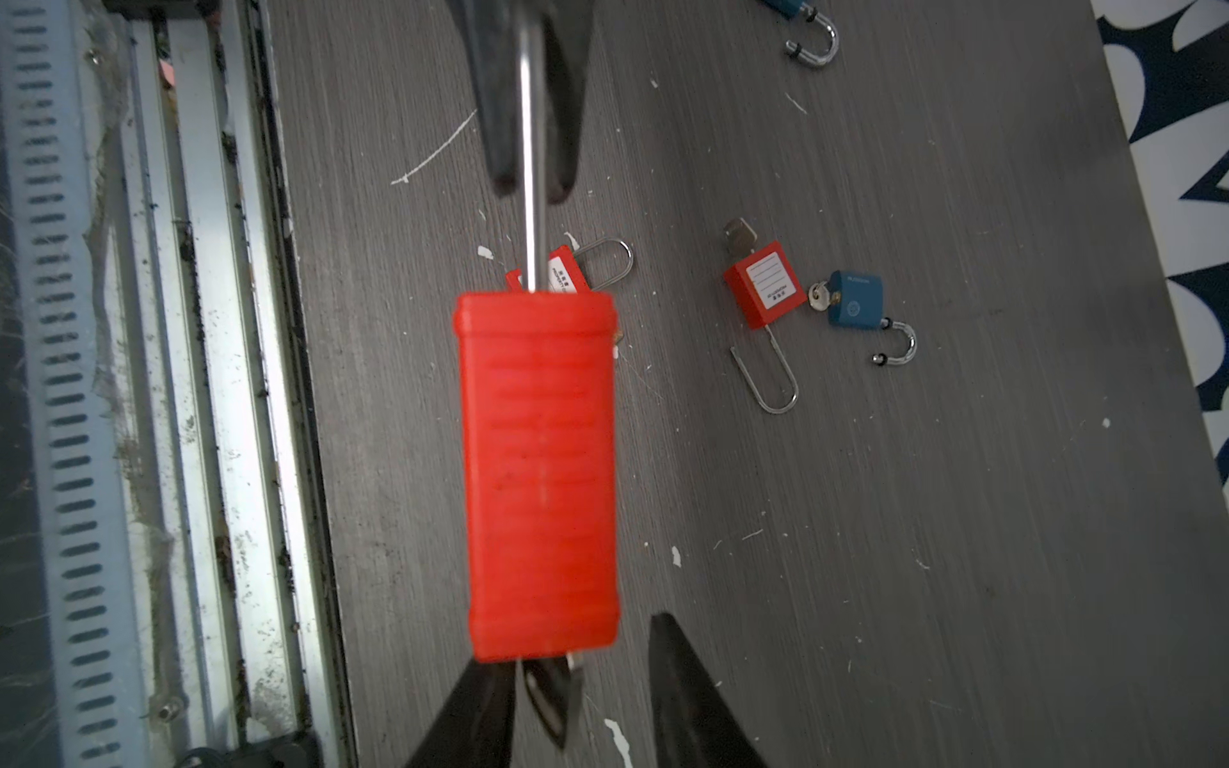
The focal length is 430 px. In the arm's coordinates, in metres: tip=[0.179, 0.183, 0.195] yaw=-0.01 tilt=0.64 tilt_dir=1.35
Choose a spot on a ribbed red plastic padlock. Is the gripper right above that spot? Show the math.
Ribbed red plastic padlock: pixel (535, 340)
Where the gripper would land: (537, 516)
Gap right in the image ≈ -0.013 m
Gap up in the image ≈ 0.049 m
Image right, in the arm's axes = (cos(yaw), sin(yaw)) = (cos(-0.01), sin(-0.01)) = (1.000, -0.010)
Image up, in the arm's axes = (-sin(yaw), cos(yaw)) = (0.010, 1.000)
Move = gap right × image right + gap up × image up = -0.013 × (1.000, -0.010) + 0.049 × (0.010, 1.000) = (-0.013, 0.049) m
Target = tip + move = (0.179, 0.183) + (-0.013, 0.049) = (0.166, 0.232) m
Length of the move = √((-0.013)² + 0.049²) = 0.051 m
Lined up (within 0.02 m)? 0.051 ≥ 0.02, so no
